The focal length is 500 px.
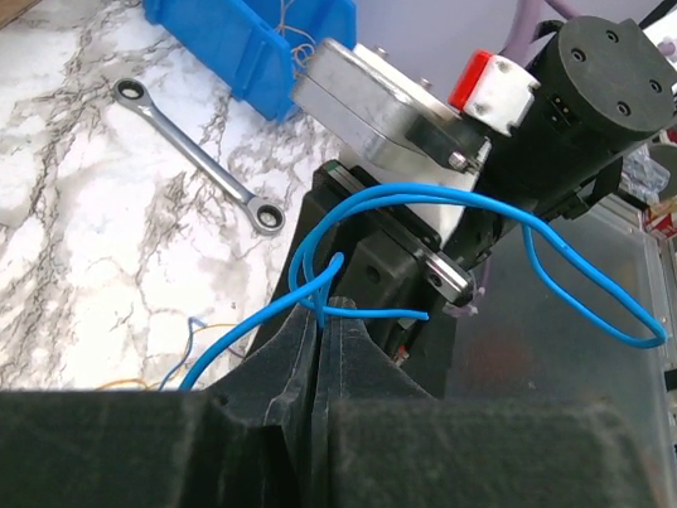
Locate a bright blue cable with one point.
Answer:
(422, 188)

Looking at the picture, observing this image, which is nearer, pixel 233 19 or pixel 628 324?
pixel 233 19

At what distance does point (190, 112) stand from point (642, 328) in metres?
0.727

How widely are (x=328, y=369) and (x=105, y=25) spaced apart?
606 millimetres

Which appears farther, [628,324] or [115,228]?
[628,324]

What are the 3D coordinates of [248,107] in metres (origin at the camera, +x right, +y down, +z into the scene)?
(-0.109, -0.178, 0.600)

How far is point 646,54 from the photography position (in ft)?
0.658

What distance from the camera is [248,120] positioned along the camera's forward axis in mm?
593

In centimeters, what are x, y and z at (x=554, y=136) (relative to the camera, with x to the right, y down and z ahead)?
(8.7, -4.7, 19.5)

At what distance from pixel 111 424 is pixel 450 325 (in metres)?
0.581

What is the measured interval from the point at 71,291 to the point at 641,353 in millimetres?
757

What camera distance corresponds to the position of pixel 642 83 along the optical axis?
192 mm

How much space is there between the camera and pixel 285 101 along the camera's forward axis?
0.568m

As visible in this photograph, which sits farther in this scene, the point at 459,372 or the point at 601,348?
the point at 601,348

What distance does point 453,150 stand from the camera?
0.479 feet

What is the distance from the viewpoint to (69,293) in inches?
16.65

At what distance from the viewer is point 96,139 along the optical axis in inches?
19.46

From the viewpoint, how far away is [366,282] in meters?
0.189
